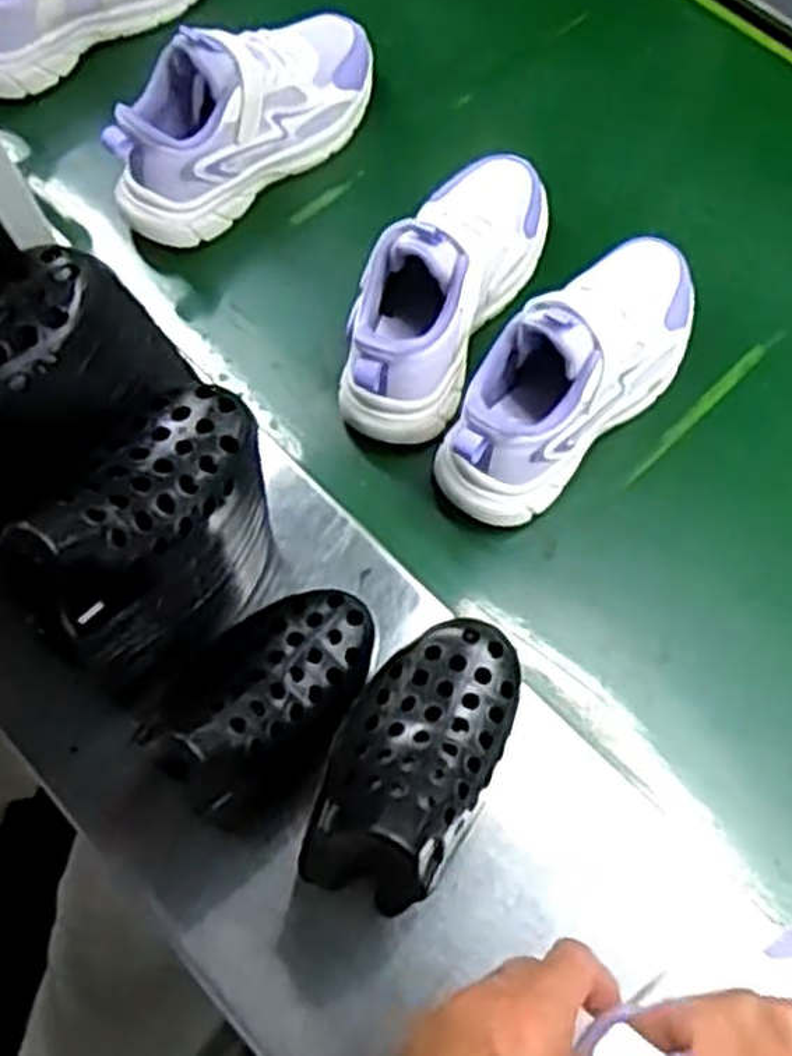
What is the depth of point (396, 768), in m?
0.433
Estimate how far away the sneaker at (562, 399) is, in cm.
66.7
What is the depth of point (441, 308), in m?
0.651
